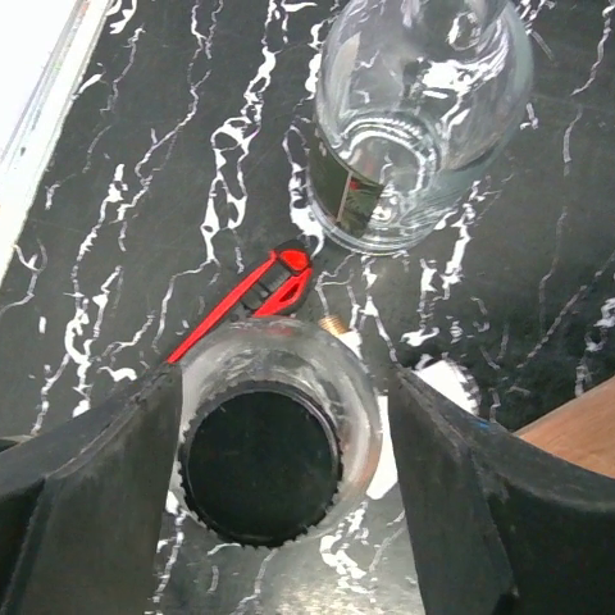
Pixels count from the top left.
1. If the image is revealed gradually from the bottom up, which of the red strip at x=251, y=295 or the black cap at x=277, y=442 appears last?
The red strip
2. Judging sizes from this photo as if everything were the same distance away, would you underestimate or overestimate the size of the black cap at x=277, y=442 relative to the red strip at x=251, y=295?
Overestimate
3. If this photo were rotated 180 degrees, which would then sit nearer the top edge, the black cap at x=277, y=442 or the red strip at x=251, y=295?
The black cap
